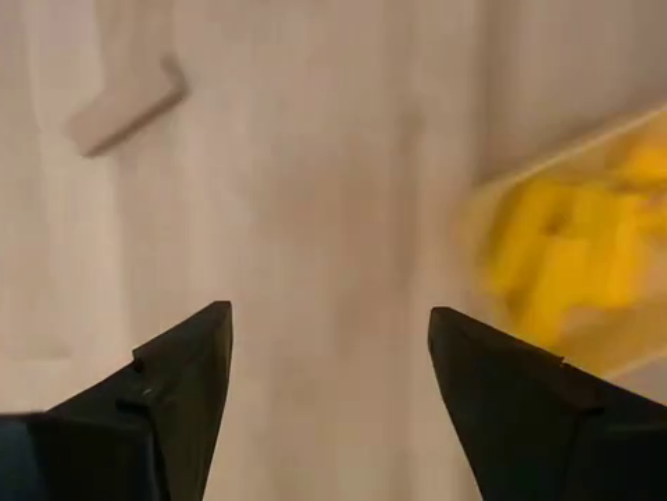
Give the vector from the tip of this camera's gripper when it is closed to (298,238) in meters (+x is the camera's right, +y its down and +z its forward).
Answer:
(-0.025, -0.028, 0.188)

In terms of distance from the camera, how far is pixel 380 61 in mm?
282

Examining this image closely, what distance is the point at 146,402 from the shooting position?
2.43 inches

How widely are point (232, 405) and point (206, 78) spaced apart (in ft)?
0.73

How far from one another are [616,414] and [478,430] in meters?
0.03

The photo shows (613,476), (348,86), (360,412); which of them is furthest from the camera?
(360,412)

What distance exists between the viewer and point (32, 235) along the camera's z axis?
285 millimetres

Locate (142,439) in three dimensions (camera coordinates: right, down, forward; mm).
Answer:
(-27, 26, 60)

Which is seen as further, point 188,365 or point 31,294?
point 31,294

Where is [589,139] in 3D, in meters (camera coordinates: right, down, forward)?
(0.162, -0.070, 0.298)

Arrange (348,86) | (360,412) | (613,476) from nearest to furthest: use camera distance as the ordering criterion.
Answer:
(613,476) < (348,86) < (360,412)

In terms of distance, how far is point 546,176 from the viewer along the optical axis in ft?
0.98

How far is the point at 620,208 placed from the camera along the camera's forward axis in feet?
0.94

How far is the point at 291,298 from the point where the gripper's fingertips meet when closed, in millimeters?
197

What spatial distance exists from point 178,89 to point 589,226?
265 mm

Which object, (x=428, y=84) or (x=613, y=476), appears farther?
(x=428, y=84)

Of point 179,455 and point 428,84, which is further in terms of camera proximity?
point 428,84

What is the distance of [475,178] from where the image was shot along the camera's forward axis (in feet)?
0.98

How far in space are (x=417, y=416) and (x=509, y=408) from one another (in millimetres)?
263

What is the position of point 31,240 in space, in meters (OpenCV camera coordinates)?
(-0.203, -0.007, 0.285)

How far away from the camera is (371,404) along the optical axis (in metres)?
0.32

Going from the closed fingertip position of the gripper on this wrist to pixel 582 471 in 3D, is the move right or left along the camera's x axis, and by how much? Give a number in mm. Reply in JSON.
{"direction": "right", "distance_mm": 34}

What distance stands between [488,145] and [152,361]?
0.27 metres

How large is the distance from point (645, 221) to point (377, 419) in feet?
0.70

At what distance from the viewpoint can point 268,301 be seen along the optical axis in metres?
0.30

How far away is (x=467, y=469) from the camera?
33.5 centimetres

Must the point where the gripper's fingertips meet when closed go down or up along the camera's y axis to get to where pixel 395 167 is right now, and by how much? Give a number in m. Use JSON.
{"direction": "up", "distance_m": 0.073}
